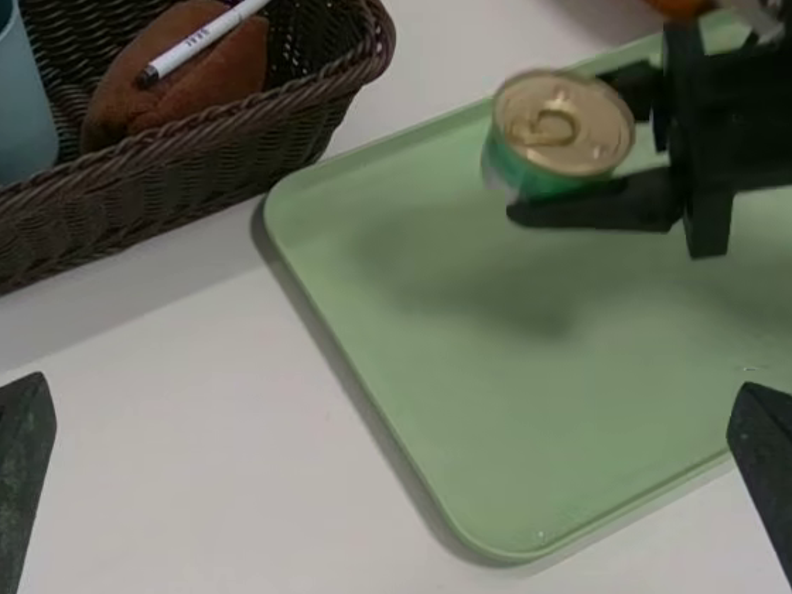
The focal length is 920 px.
Which side of the small tin can located at x=559, y=132, left or right in the camera view, faces away from the slim white pen located at x=170, y=61?
[a] left
[b] right
-> [b]
Suppose the slim white pen located at x=170, y=61 is pushed on its right side, camera view. Does it slide toward the small tin can located at x=559, y=132?
[a] yes
[b] no
-> [b]
